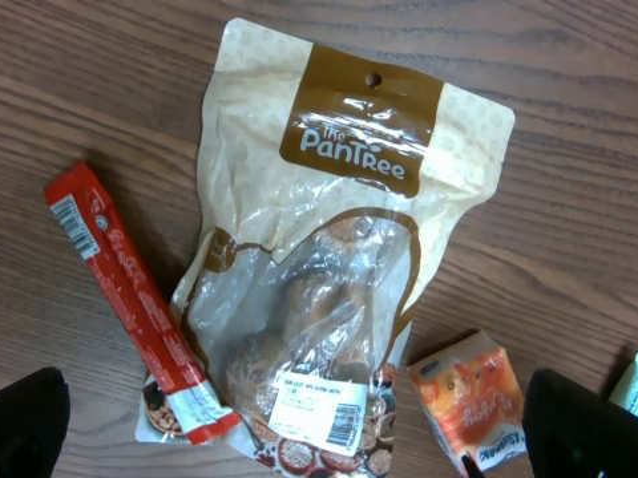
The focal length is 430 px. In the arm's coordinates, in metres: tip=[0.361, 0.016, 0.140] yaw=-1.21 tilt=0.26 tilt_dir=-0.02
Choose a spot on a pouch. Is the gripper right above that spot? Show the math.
Pouch: at (324, 266)
Going straight down, the gripper lands at: (266, 256)
Gap right in the picture: about 0.029 m
Gap up in the picture: about -0.006 m
Picture right, in the arm's axes = (cos(yaw), sin(yaw)) = (cos(-1.21), sin(-1.21)) = (0.353, -0.936)
Picture up, in the arm's axes = (-sin(yaw), cos(yaw)) = (0.936, 0.353)
Move = gap right * picture right + gap up * picture up = 0.029 * (0.353, -0.936) + (-0.006) * (0.936, 0.353) = (0.005, -0.029) m
Target = tip + move = (0.361, 0.016) + (0.005, -0.029) = (0.366, -0.013) m
Length of the move = sqrt(0.005^2 + (-0.029)^2) = 0.029 m
Lined up (within 0.02 m)? 0.029 >= 0.02, so no
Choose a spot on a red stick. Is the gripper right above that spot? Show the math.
Red stick: at (138, 319)
Going straight down, the gripper lands at: (266, 256)
Gap right in the picture: about -0.065 m
Gap up in the picture: about -0.033 m
Picture right, in the arm's axes = (cos(yaw), sin(yaw)) = (cos(-1.21), sin(-1.21)) = (0.353, -0.936)
Picture up, in the arm's axes = (-sin(yaw), cos(yaw)) = (0.936, 0.353)
Move = gap right * picture right + gap up * picture up = -0.065 * (0.353, -0.936) + (-0.033) * (0.936, 0.353) = (-0.054, 0.049) m
Target = tip + move = (0.361, 0.016) + (-0.054, 0.049) = (0.307, 0.065) m
Length of the move = sqrt((-0.054)^2 + 0.049^2) = 0.073 m
Lined up (within 0.02 m)? 0.073 >= 0.02, so no
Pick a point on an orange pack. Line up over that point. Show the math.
Orange pack: at (469, 412)
Going straight down, the gripper lands at: (266, 256)
Gap right in the picture: about 0.115 m
Gap up in the picture: about -0.094 m
Picture right, in the arm's axes = (cos(yaw), sin(yaw)) = (cos(-1.21), sin(-1.21)) = (0.353, -0.936)
Picture up, in the arm's axes = (-sin(yaw), cos(yaw)) = (0.936, 0.353)
Move = gap right * picture right + gap up * picture up = 0.115 * (0.353, -0.936) + (-0.094) * (0.936, 0.353) = (-0.047, -0.141) m
Target = tip + move = (0.361, 0.016) + (-0.047, -0.141) = (0.314, -0.125) m
Length of the move = sqrt((-0.047)^2 + (-0.141)^2) = 0.149 m
Lined up to begin with (within 0.02 m)? 0.149 >= 0.02, so no
